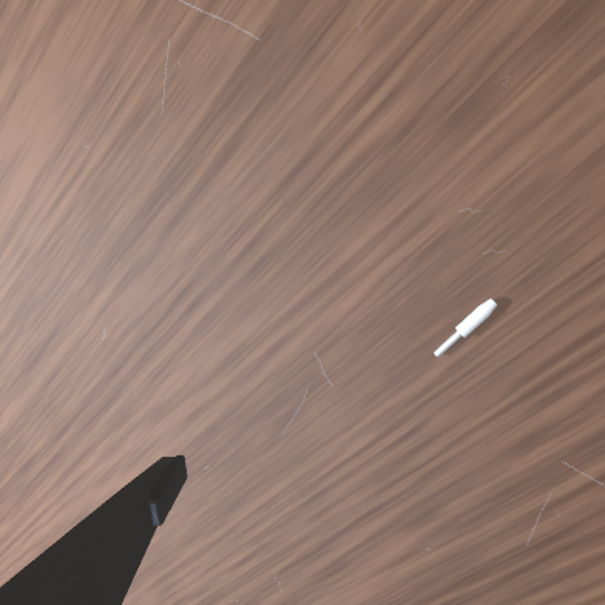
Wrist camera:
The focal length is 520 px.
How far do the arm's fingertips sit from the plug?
15.6 cm
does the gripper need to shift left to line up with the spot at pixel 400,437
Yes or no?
No
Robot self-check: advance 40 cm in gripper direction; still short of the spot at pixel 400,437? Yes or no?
No
